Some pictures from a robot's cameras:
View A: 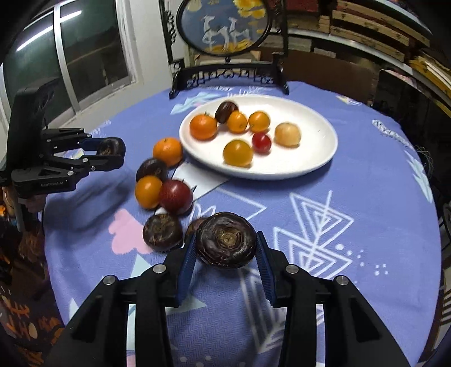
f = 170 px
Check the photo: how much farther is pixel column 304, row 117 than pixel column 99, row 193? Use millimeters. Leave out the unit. 71
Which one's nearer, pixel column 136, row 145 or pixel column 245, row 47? pixel column 136, row 145
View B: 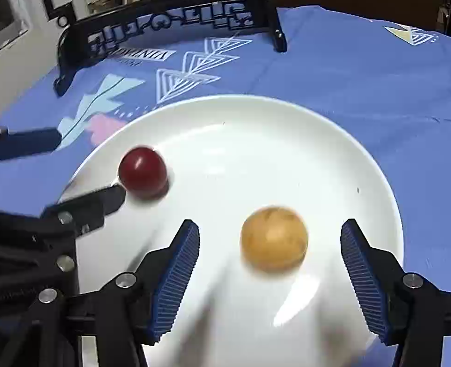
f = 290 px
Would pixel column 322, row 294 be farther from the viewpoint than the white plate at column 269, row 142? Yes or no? no
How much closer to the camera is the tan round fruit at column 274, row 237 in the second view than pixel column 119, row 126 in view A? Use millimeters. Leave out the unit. 226
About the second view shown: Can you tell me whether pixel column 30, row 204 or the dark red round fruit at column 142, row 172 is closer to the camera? dark red round fruit at column 142, row 172
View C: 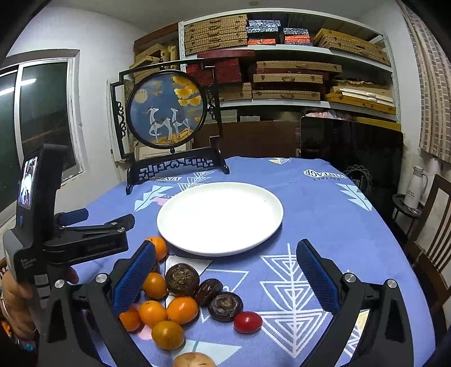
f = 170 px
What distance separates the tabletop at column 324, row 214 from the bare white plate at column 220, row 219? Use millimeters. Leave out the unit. 231
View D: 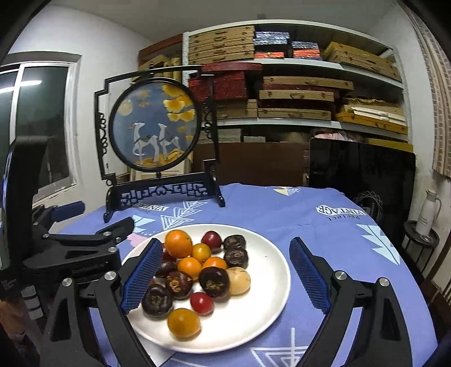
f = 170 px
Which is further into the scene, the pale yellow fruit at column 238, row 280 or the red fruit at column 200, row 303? pale yellow fruit
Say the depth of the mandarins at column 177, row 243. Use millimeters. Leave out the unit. 243
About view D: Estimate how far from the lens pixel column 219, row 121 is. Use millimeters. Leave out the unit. 1204
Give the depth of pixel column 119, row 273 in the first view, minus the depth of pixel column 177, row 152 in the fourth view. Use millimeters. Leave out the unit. -376
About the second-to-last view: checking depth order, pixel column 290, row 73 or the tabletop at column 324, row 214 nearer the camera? tabletop at column 324, row 214
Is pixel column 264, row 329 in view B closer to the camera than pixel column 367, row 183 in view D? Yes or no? yes
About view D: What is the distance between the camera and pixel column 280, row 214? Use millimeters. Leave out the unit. 445
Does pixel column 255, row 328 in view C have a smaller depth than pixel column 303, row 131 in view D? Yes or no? yes
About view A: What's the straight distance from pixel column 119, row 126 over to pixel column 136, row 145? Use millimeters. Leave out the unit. 169
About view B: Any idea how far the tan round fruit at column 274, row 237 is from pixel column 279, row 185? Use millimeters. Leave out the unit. 69
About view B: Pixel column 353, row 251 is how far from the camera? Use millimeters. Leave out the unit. 98
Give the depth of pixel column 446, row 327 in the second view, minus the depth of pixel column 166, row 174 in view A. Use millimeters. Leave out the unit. -162
